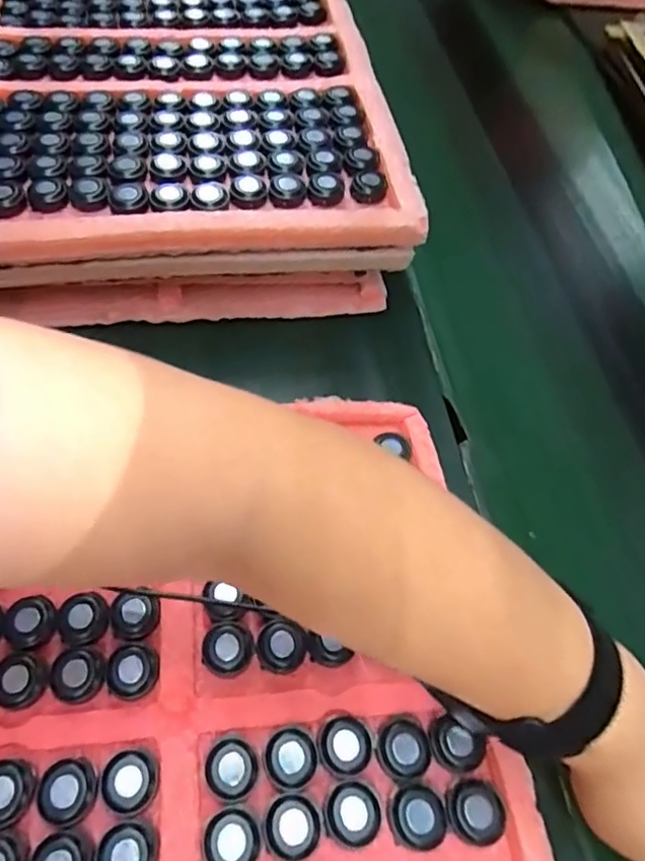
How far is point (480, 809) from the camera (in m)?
0.292
